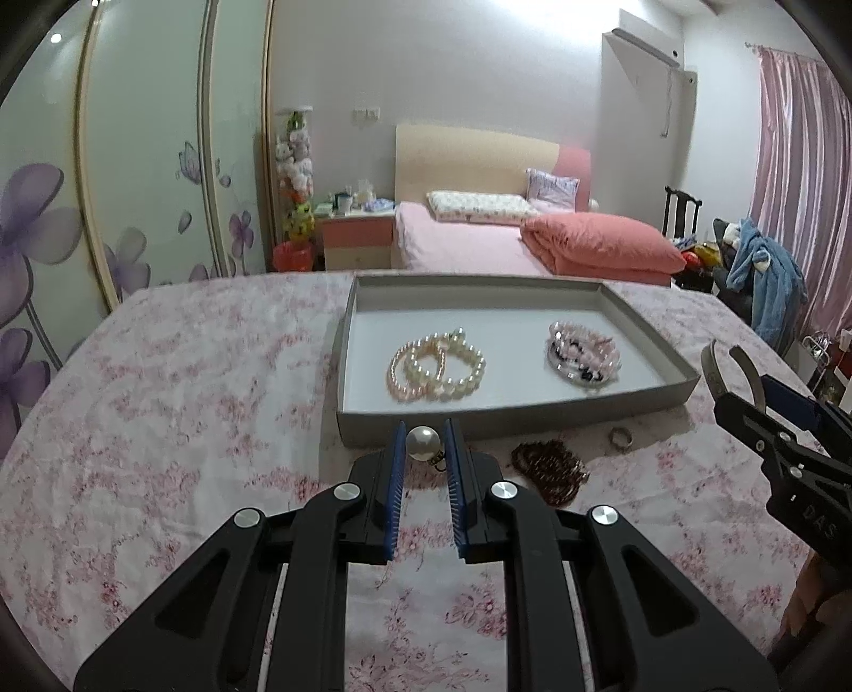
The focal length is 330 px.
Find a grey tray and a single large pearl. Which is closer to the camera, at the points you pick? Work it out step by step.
Grey tray: at (655, 341), depth ≈ 30.4 cm
Single large pearl: at (422, 443), depth ≈ 12.0 cm
Depths: 12.0 < 30.4
Answer: single large pearl
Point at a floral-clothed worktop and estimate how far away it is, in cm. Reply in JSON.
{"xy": [160, 400], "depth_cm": 22.5}
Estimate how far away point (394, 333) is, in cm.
32.9
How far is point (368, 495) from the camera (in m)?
0.074
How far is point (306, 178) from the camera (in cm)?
180.4
